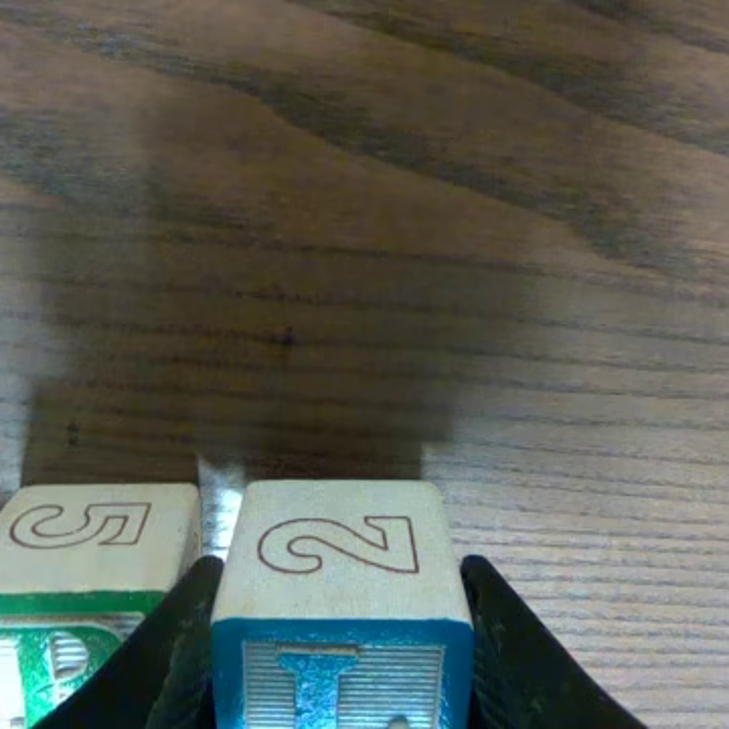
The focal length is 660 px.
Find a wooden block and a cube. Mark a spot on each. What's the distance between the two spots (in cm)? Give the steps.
Wooden block: pixel (339, 616), depth: about 7.4 cm
Cube: pixel (84, 553), depth: about 9.2 cm
Gap across the image: about 3.5 cm
Depth gap = 9.2 - 7.4 = 1.8 cm
Straight-line distance = sqrt(gap across the image^2 + depth gap^2) = sqrt(3.5^2 + 1.8^2) = 3.9 cm
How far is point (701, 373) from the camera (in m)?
0.12
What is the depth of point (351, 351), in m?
0.11
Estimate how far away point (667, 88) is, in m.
0.10
